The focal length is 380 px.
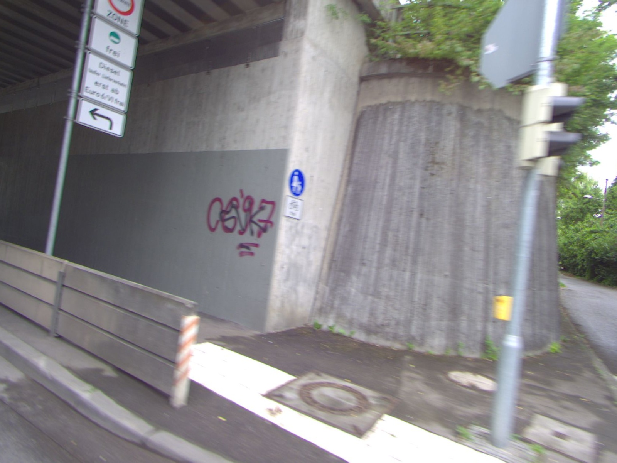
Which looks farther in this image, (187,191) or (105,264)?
(105,264)

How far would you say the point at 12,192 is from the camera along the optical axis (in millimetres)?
11401

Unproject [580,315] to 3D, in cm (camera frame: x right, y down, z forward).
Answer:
(796, 234, 1086)

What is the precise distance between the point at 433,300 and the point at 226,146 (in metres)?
4.05

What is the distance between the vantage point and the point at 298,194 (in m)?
5.75

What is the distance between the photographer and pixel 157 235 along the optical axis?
7.16m

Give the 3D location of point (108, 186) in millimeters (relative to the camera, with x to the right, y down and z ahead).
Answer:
(-4298, -935, 8340)

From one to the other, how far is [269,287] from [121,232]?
4109 millimetres

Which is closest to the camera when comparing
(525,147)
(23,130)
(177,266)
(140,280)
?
(525,147)

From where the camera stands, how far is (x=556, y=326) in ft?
21.2

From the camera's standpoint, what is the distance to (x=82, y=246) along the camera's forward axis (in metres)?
8.73

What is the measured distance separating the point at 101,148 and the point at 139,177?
177cm

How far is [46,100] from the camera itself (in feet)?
35.1

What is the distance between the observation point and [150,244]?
7.25m

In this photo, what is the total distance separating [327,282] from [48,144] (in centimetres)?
878

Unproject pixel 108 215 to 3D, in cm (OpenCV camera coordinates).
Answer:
(-425, -32, 822)

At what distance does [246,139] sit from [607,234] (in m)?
31.4

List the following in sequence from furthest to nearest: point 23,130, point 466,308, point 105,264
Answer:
1. point 23,130
2. point 105,264
3. point 466,308

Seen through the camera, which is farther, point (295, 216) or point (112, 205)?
point (112, 205)

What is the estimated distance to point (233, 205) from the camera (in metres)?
6.10

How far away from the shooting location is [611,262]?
25733mm

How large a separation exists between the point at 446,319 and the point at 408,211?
169 centimetres

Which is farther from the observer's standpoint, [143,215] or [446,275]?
[143,215]
